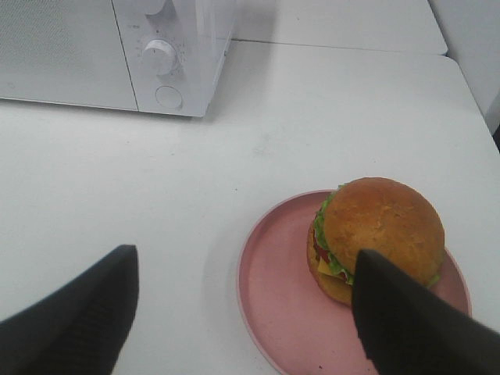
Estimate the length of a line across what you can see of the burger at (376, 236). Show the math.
Real span ≈ 11.8 cm
Endpoints: (308, 252), (441, 222)
Span in pixels = √((441 − 308)² + (252 − 222)²) = 136 px
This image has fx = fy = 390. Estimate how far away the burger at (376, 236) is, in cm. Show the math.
Depth = focal length × real span ÷ span in pixels = 390 × 11.8 ÷ 136 = 33.8 cm
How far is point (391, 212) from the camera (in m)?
0.32
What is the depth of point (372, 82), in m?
0.62
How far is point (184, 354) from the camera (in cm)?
33.7
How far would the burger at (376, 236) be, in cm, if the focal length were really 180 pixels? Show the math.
Depth = focal length × real span ÷ span in pixels = 180 × 11.8 ÷ 136 = 15.6 cm
